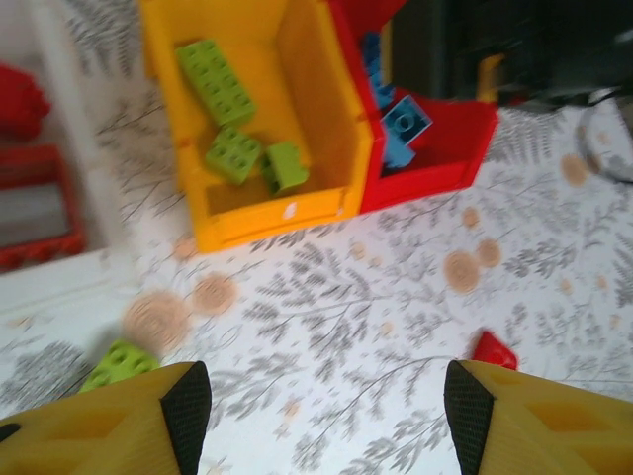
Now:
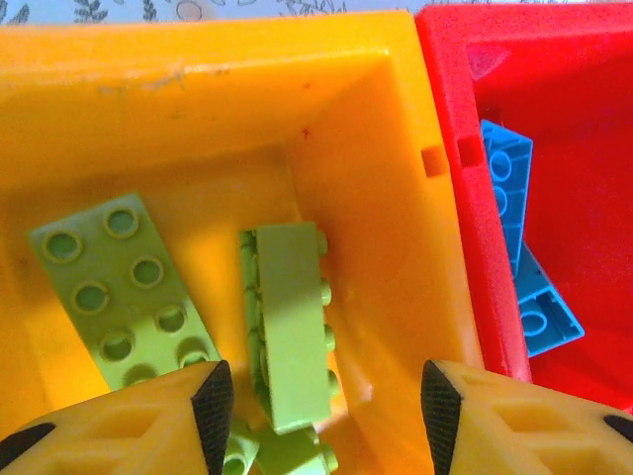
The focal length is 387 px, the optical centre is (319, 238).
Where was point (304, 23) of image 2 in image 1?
out of view
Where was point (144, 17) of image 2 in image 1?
out of view
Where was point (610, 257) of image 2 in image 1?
hidden
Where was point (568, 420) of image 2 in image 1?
on the gripper
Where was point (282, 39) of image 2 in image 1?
out of view
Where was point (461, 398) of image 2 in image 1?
on the gripper
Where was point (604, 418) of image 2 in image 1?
on the gripper
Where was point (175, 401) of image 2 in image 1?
on the gripper
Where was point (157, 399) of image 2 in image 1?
on the gripper
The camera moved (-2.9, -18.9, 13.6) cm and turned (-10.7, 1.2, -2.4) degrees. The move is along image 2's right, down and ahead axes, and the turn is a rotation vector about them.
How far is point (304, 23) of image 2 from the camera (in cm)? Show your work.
Same point in image 1: out of view, so can't triangulate
Estimated depth: about 7.7 cm
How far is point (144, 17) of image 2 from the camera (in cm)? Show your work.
Same point in image 1: out of view, so can't triangulate
Estimated depth: about 13.5 cm
